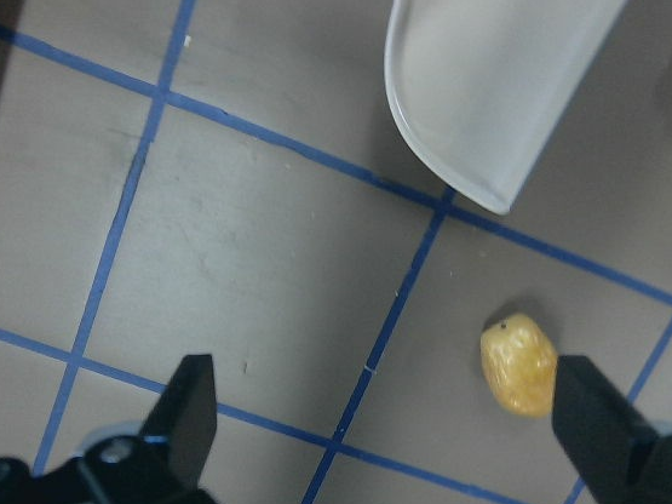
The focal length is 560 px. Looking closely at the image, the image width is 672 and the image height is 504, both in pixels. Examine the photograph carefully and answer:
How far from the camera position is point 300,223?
45.3 cm

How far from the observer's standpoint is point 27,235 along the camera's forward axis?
0.439 meters

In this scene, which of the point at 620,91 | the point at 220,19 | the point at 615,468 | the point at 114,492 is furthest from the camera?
the point at 620,91

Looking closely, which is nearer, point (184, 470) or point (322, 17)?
point (184, 470)

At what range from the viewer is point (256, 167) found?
1.447 feet

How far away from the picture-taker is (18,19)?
404 mm

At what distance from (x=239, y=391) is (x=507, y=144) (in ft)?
0.993

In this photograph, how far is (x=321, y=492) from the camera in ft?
1.658

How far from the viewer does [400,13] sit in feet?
1.343

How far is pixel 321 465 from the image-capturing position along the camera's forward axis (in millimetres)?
500

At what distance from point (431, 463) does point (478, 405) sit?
6.8 centimetres

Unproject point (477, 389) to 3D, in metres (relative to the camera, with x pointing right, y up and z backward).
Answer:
(0.124, -0.121, -0.494)

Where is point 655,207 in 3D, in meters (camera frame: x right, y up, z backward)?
(0.271, 0.037, -0.471)

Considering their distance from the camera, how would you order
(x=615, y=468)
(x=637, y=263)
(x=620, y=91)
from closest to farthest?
(x=615, y=468) → (x=620, y=91) → (x=637, y=263)

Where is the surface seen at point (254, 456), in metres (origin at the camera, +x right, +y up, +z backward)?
(-0.071, -0.178, -0.493)

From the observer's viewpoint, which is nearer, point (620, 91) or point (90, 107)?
point (90, 107)

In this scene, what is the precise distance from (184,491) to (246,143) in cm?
37.0

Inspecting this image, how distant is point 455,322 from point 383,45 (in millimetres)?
235

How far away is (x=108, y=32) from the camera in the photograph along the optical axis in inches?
16.16

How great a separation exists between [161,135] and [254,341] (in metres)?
0.182

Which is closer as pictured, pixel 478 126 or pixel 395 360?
pixel 478 126

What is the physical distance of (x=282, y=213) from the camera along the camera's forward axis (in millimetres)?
451

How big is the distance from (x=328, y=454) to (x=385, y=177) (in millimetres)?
248
